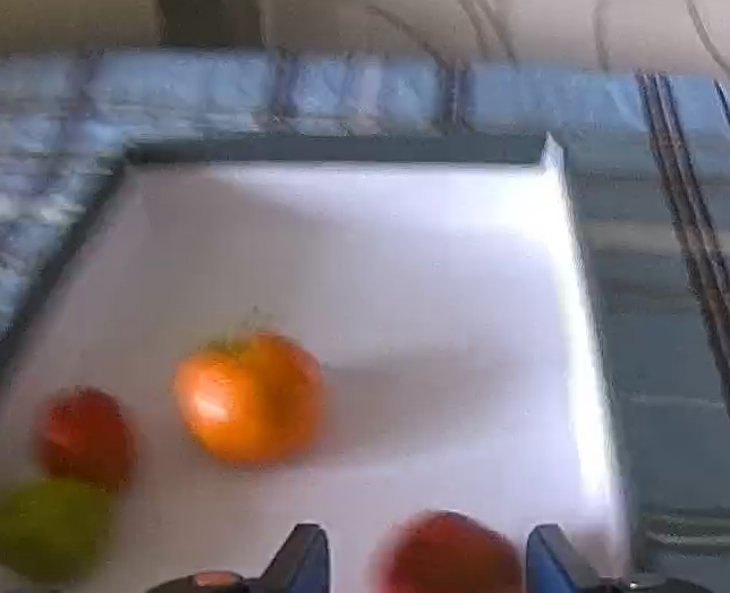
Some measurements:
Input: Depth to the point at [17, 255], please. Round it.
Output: approx. 34 centimetres
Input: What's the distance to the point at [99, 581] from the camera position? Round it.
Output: approx. 20 centimetres
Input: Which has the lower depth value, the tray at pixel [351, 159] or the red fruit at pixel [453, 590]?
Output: the red fruit
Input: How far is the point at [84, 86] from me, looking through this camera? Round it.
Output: approx. 42 centimetres
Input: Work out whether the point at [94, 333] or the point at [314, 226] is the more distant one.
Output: the point at [314, 226]
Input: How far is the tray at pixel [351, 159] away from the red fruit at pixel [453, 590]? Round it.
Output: approx. 19 centimetres
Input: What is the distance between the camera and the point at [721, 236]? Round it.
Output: approx. 32 centimetres
